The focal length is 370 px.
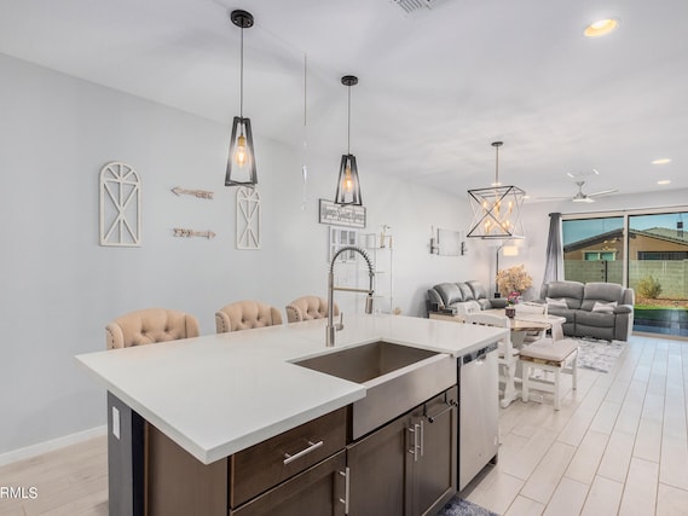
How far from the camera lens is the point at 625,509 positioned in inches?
81.3

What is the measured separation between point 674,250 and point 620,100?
562 cm

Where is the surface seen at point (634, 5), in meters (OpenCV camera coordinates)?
(1.48, -1.29, 1.90)

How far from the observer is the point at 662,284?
7.05 metres

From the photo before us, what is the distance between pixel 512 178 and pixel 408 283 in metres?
2.34

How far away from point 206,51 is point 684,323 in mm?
8748

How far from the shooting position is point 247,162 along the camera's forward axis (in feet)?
7.15

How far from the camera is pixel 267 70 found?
8.61 ft

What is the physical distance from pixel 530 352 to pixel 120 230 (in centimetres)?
383

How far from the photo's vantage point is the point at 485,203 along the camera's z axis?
4211mm

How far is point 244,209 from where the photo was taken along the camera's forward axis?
3.81 meters

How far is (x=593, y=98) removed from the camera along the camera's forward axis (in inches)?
117

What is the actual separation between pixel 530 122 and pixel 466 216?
191 inches

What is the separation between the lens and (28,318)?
8.38ft

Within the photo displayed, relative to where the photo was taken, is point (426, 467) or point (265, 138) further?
point (265, 138)

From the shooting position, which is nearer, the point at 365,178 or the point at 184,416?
the point at 184,416

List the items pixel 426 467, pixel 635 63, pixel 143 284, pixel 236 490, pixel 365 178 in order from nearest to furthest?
pixel 236 490 → pixel 426 467 → pixel 635 63 → pixel 143 284 → pixel 365 178

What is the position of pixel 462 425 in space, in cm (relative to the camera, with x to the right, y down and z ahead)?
(66, 94, 208)

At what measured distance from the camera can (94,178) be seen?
112 inches

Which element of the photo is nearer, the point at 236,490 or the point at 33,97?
the point at 236,490

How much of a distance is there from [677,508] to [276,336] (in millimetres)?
2453

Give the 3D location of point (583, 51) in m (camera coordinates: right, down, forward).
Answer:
(1.49, -1.29, 2.32)

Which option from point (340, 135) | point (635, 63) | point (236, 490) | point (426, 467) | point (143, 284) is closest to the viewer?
point (236, 490)
